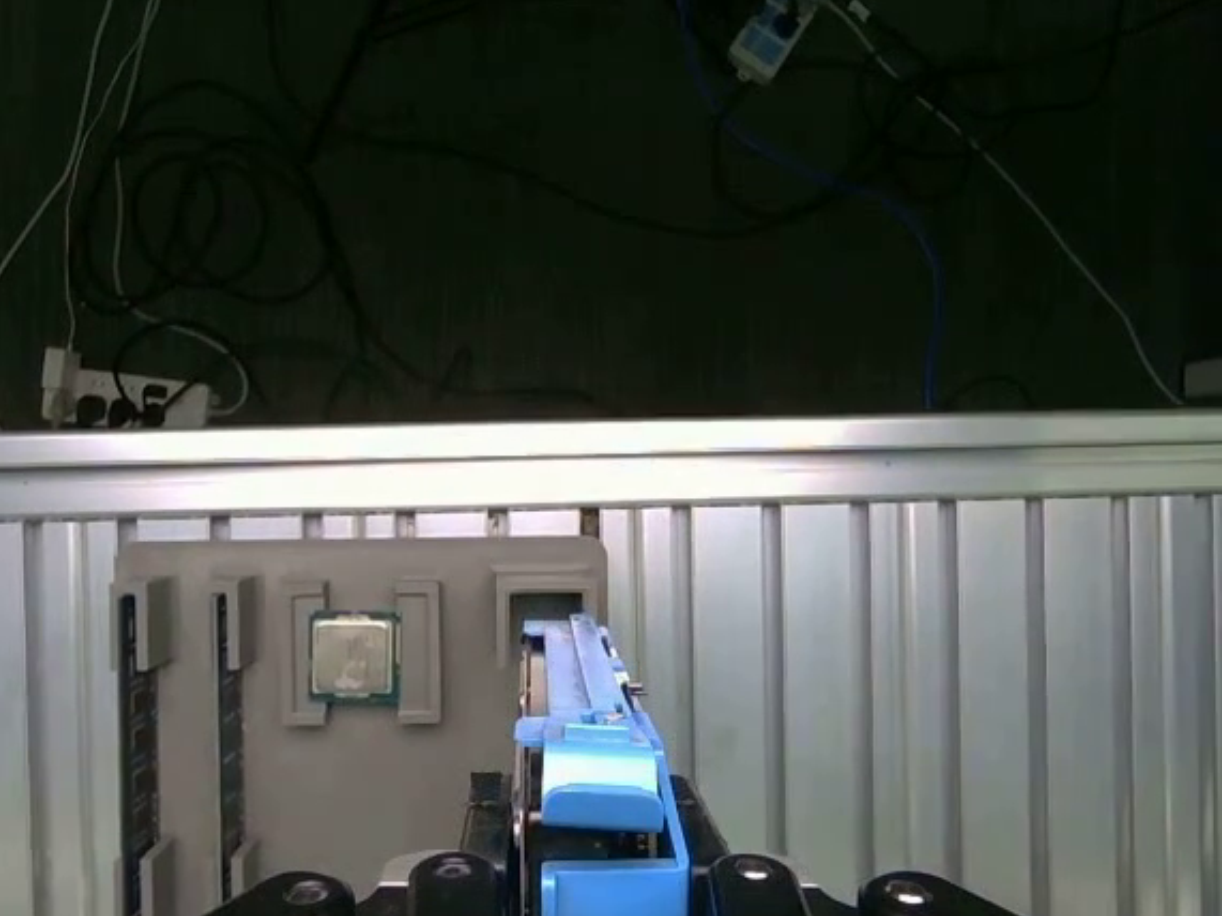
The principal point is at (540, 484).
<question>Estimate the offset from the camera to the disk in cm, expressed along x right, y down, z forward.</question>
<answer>0.8, 4.3, 12.1</answer>
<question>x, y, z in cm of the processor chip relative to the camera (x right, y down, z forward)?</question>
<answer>-7.6, 6.9, 34.5</answer>
